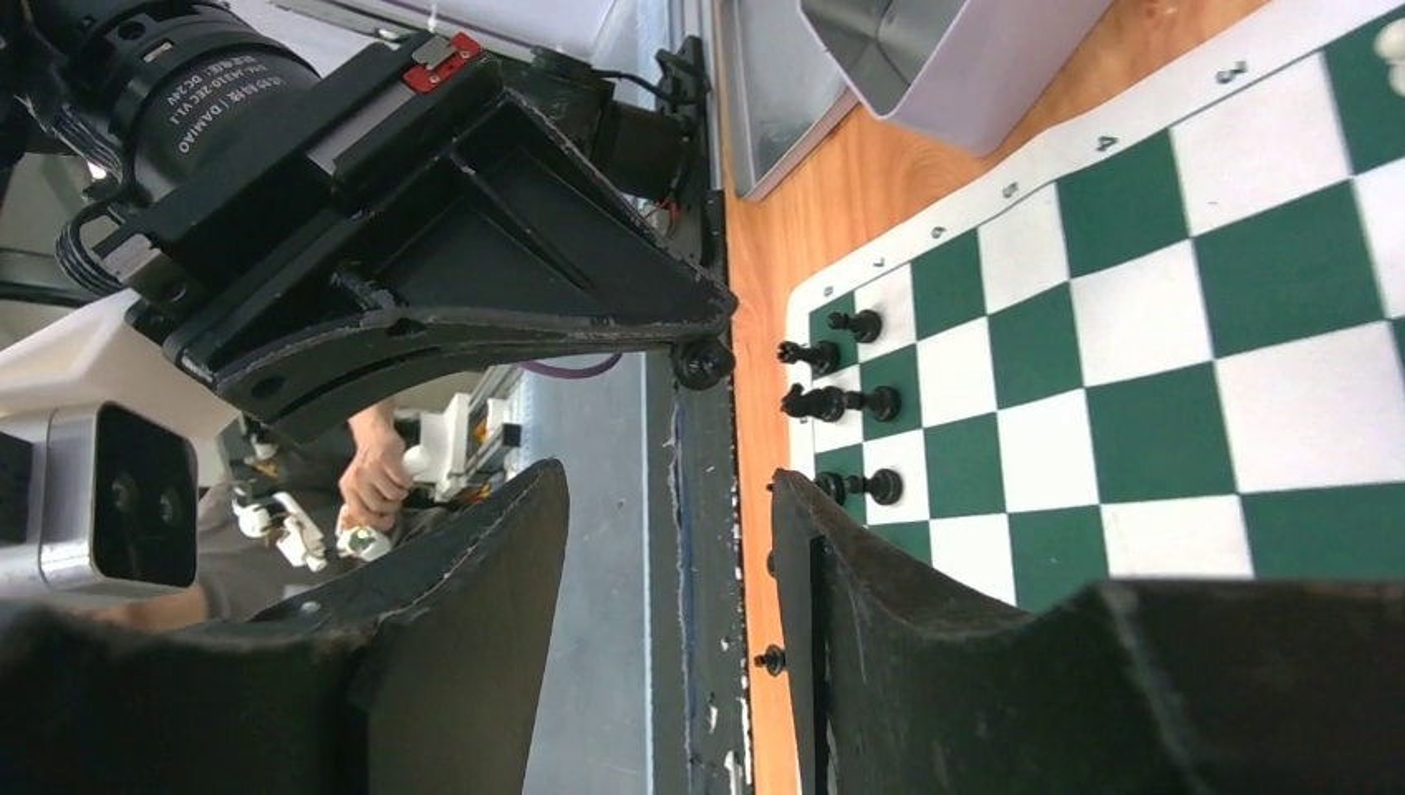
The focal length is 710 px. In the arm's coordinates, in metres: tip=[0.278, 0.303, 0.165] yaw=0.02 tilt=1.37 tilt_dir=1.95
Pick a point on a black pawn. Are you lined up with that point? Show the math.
Black pawn: at (860, 323)
Where the gripper would land if it went straight down: (1092, 517)
Offset right in the image ≈ -0.092 m
Offset up in the image ≈ 0.097 m
Image right, in the arm's axes = (cos(yaw), sin(yaw)) = (cos(0.02), sin(0.02)) = (1.000, 0.020)
Image up, in the arm's axes = (-sin(yaw), cos(yaw)) = (-0.020, 1.000)
Move = offset right × image right + offset up × image up = -0.092 × (1.000, 0.020) + 0.097 × (-0.020, 1.000) = (-0.094, 0.095) m
New position = tip + move = (0.278, 0.303) + (-0.094, 0.095) = (0.184, 0.398) m
Length of the move = √((-0.094)² + 0.095²) = 0.134 m
Lined up (within 0.02 m)? 0.134 ≥ 0.02, so no
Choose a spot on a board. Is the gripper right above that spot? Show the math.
Board: at (1139, 298)
Where the gripper would land if it went straight down: (1092, 517)
Offset right in the image ≈ 0.027 m
Offset up in the image ≈ 0.063 m
Image right, in the arm's axes = (cos(yaw), sin(yaw)) = (cos(0.02), sin(0.02)) = (1.000, 0.020)
Image up, in the arm's axes = (-sin(yaw), cos(yaw)) = (-0.020, 1.000)
Move = offset right × image right + offset up × image up = 0.027 × (1.000, 0.020) + 0.063 × (-0.020, 1.000) = (0.026, 0.064) m
New position = tip + move = (0.278, 0.303) + (0.026, 0.064) = (0.304, 0.367) m
Length of the move = √(0.026² + 0.064²) = 0.069 m
Lined up (within 0.02 m)? 0.069 ≥ 0.02, so no
